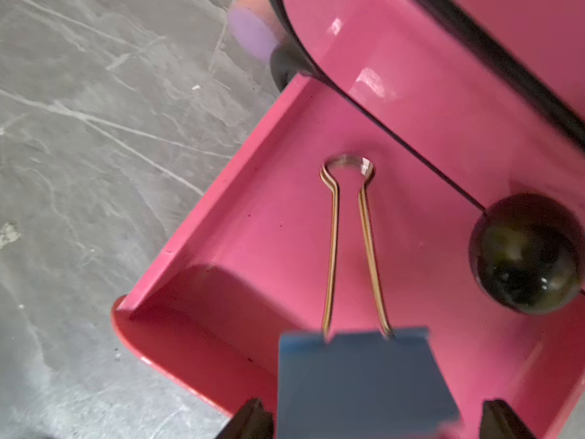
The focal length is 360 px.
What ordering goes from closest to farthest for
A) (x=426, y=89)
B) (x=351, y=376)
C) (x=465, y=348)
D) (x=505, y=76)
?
(x=505, y=76)
(x=426, y=89)
(x=351, y=376)
(x=465, y=348)

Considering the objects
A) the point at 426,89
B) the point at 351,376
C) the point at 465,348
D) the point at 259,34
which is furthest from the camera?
the point at 465,348

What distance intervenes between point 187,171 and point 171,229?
0.086 ft

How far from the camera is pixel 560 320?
0.157 m

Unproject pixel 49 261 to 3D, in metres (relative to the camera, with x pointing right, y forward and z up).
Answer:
(-0.100, 0.179, -0.016)

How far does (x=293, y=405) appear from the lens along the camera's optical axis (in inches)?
3.97

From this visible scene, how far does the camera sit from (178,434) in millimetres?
176

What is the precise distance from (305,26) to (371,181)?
3.37 inches

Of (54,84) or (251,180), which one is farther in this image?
(54,84)

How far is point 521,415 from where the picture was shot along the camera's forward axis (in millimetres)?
151

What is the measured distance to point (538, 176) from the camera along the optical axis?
75mm

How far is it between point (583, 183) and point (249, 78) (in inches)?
6.07

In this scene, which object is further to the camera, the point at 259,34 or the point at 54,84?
the point at 54,84

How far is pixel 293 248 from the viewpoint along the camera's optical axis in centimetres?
17.1

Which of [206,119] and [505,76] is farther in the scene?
[206,119]

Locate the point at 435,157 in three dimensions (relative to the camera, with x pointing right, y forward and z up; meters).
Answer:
(0.045, 0.106, 0.018)

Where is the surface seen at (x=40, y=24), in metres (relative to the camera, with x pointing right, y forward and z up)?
(-0.106, 0.182, 0.080)

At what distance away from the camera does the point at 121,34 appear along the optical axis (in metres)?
0.183

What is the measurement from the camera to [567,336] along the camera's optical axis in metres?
0.150

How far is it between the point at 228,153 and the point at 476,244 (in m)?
0.127

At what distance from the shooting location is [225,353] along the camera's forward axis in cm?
16.1

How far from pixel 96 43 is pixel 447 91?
16.8cm

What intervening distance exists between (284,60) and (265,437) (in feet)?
0.377
